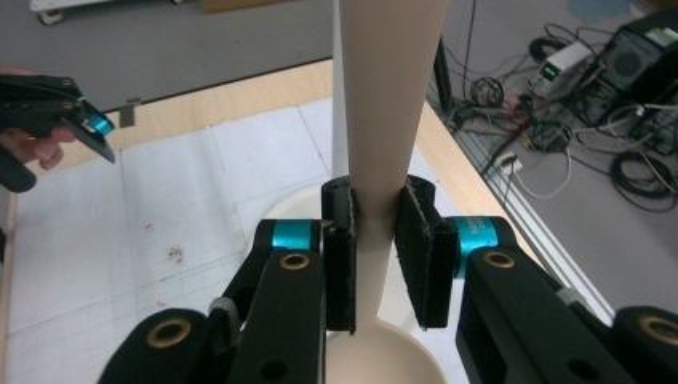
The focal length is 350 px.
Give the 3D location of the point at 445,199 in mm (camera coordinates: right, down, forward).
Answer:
(139, 10, 454)

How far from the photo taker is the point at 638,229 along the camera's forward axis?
3.918 ft

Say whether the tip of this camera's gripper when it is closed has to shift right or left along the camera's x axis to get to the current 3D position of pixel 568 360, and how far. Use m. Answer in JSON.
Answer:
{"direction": "right", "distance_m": 0.021}

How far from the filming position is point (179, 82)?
4.698 ft

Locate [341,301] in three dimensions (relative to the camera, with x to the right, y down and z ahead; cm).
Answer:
(0.1, 2.6, 8.2)

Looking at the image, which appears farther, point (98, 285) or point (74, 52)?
point (74, 52)

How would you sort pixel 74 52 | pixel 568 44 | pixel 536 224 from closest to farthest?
1. pixel 536 224
2. pixel 74 52
3. pixel 568 44

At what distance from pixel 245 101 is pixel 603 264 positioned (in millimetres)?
1225

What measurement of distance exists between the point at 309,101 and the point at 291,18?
1349 mm

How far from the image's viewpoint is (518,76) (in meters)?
1.602

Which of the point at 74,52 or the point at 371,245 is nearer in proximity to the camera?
the point at 371,245

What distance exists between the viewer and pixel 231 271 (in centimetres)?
39.1

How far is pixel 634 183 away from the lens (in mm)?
1284

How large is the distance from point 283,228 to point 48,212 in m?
0.479

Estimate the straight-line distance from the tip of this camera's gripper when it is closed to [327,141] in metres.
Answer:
0.388

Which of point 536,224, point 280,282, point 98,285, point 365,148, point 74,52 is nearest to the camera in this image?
point 280,282

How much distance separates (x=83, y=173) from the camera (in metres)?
0.451

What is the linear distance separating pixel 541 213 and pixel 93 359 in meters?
1.296

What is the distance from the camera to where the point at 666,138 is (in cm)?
131.9

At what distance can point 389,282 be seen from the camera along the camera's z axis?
0.379 meters

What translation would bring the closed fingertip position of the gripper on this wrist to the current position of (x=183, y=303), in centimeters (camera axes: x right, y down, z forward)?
(-17.5, 11.3, 25.8)

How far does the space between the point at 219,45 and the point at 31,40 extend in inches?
32.35

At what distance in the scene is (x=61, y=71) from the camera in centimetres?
143.7

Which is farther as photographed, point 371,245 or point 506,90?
point 506,90

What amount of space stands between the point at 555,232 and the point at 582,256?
10.7 centimetres

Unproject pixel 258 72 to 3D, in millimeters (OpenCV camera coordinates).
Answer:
(-340, -502, 1468)

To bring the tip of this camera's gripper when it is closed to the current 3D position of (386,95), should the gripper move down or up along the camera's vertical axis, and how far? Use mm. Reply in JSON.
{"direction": "up", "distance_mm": 26}
